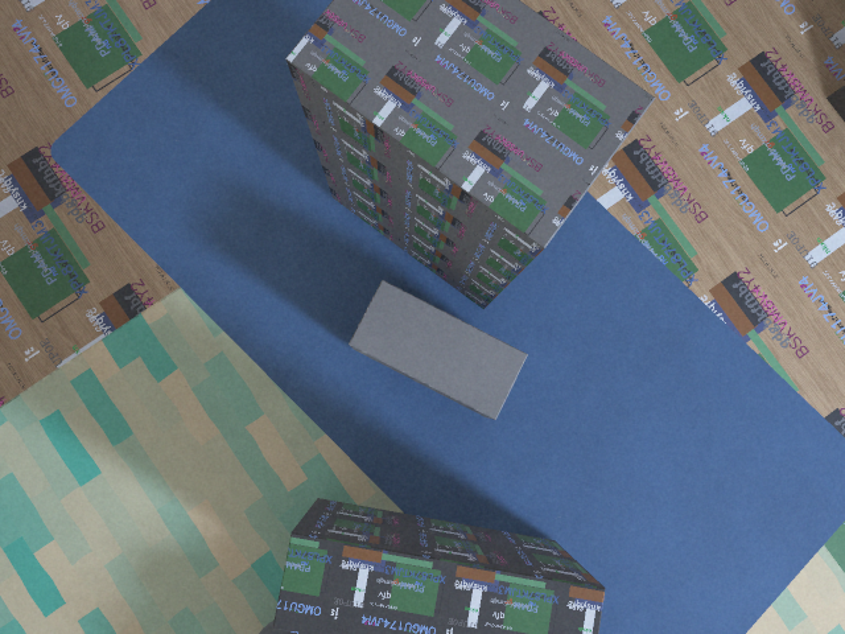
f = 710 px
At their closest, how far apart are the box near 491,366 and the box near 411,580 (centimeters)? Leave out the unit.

8

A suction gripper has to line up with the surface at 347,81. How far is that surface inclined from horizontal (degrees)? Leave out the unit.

0

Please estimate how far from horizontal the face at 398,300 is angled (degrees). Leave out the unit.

0

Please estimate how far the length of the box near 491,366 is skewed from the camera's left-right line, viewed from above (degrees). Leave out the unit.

27

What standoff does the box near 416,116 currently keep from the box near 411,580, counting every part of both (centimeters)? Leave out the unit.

17

